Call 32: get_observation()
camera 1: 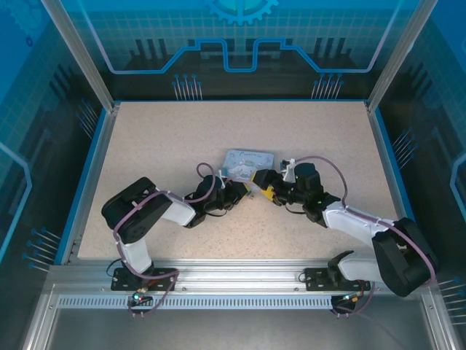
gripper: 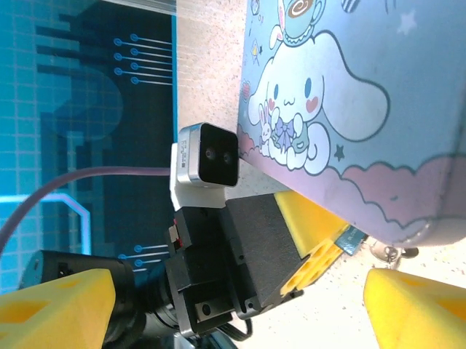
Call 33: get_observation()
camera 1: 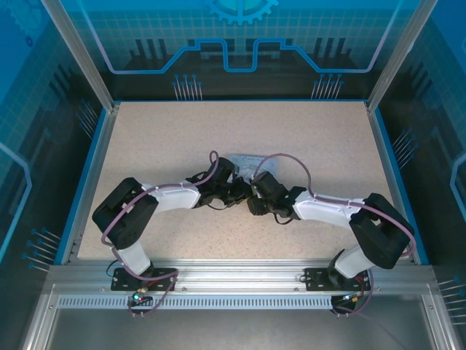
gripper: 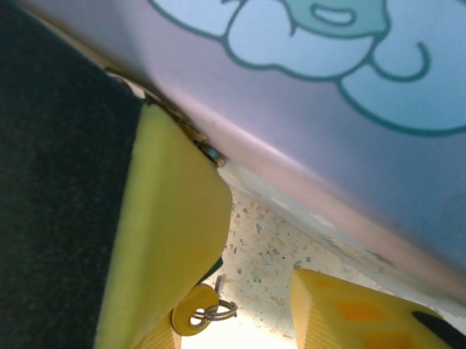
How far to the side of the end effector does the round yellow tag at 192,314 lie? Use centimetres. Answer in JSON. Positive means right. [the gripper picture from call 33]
{"right_cm": -1.3}
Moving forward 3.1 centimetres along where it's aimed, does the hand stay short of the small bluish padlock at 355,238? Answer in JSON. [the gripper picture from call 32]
{"answer": true}
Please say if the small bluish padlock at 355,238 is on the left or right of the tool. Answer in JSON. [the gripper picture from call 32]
{"answer": "right"}
